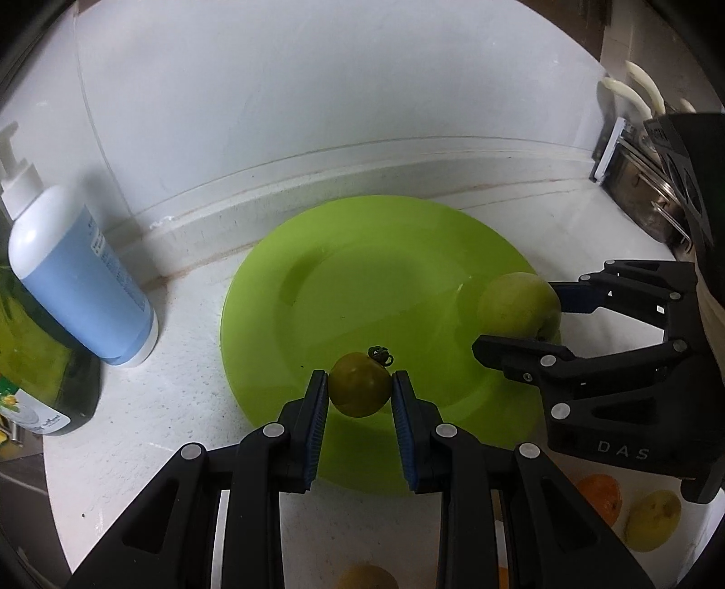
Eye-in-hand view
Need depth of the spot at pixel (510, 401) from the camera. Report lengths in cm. 13.3
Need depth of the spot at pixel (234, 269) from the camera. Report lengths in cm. 20.6
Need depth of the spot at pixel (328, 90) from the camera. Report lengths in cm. 15.8
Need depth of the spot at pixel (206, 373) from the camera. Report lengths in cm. 15.4
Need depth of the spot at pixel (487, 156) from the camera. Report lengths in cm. 25.4
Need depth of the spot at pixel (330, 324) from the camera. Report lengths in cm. 17.0
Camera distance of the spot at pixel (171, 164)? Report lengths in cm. 14.7
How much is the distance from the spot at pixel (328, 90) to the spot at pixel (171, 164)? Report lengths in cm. 12.6
